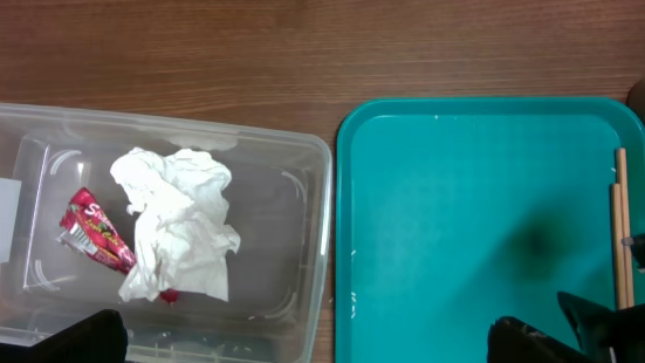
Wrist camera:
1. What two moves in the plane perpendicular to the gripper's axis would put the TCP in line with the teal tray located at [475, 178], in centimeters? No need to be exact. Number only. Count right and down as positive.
[17, 8]
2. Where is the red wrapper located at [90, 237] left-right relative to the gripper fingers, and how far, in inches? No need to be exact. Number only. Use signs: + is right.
-8
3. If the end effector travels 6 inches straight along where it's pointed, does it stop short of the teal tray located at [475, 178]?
Yes.
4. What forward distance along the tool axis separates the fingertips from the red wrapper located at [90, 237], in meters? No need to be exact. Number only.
0.23
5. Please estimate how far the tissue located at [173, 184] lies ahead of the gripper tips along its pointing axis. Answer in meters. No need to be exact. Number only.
0.25
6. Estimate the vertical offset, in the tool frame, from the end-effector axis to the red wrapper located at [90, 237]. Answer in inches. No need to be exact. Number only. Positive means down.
5
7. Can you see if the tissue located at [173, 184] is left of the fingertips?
Yes.
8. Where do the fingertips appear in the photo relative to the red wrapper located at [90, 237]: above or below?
Below.
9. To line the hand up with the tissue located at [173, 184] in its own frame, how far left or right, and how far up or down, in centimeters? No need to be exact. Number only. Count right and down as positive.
[-12, 7]
